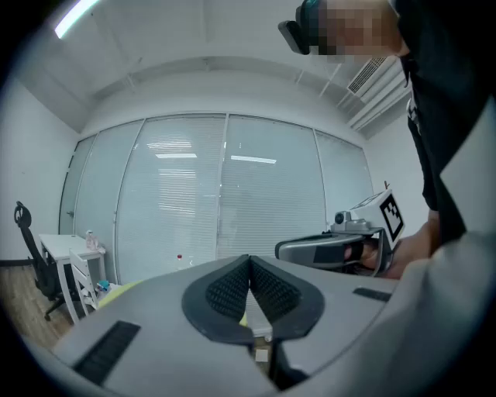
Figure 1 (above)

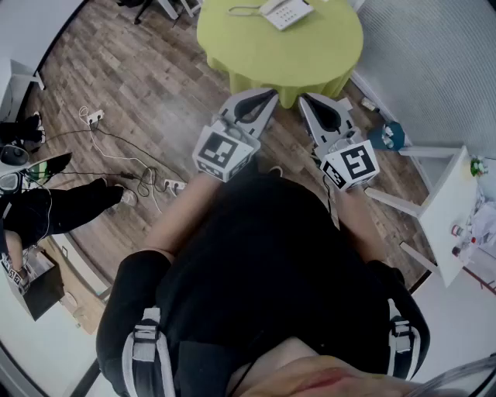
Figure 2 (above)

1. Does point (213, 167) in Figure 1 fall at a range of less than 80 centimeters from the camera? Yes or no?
No.
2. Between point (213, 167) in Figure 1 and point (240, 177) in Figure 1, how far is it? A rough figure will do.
Approximately 27 centimeters.
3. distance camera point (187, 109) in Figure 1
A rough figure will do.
Approximately 117 centimeters.
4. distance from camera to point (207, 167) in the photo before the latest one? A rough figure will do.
Approximately 107 centimeters.
